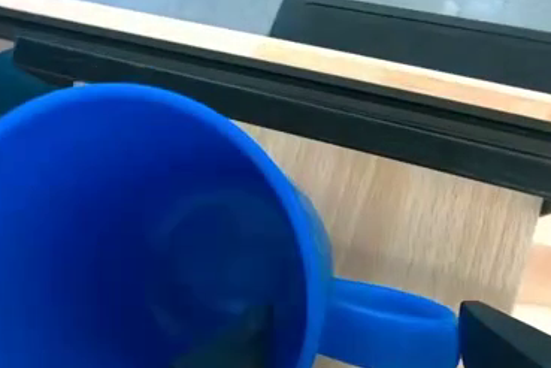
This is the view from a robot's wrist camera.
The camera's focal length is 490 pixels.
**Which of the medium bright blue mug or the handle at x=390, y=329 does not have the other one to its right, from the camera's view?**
the handle

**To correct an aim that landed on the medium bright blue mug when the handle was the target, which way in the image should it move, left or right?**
right

